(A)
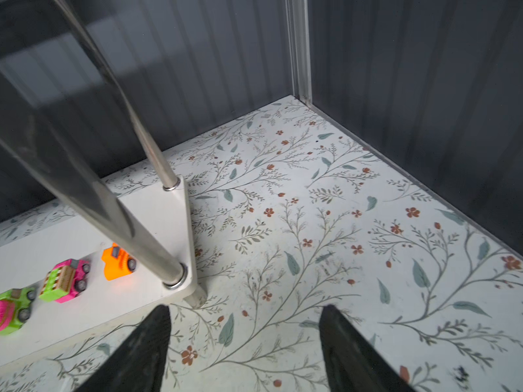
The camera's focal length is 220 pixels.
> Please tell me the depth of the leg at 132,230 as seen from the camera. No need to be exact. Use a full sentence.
The camera sees the leg at 132,230 at a depth of 7 inches.
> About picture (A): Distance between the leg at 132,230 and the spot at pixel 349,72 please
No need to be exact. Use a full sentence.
Taking depth into account, the leg at 132,230 and the spot at pixel 349,72 are 18 inches apart.
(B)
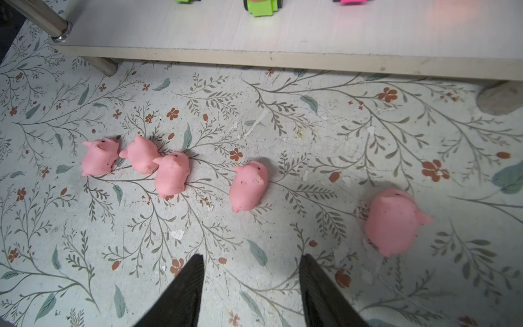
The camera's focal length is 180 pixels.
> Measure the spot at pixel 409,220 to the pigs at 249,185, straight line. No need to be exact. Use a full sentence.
The distance of the spot at pixel 409,220 from the pigs at 249,185 is about 5 inches.
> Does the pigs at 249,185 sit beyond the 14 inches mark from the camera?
No
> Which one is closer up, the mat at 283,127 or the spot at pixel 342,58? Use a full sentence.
Between the mat at 283,127 and the spot at pixel 342,58, the one closer to the camera is the spot at pixel 342,58.
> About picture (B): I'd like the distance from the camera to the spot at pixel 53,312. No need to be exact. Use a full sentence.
The picture puts the spot at pixel 53,312 at a depth of 8 inches.
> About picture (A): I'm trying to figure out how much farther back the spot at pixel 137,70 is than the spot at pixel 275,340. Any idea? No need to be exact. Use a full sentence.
The depth of the spot at pixel 137,70 exceeds that of the spot at pixel 275,340 by 8 inches.
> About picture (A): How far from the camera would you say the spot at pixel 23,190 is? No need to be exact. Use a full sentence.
The scene depth at the spot at pixel 23,190 is 20 inches.
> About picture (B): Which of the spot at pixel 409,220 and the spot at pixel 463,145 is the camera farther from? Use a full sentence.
Of the spot at pixel 409,220 and the spot at pixel 463,145, the one sitting further away is the spot at pixel 463,145.
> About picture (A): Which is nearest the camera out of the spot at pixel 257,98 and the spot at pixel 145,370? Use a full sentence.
Between the spot at pixel 257,98 and the spot at pixel 145,370, the one more in the foreground is the spot at pixel 145,370.
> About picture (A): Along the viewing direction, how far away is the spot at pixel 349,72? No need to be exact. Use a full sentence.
Along the camera's viewing axis, the spot at pixel 349,72 is 18 inches out.
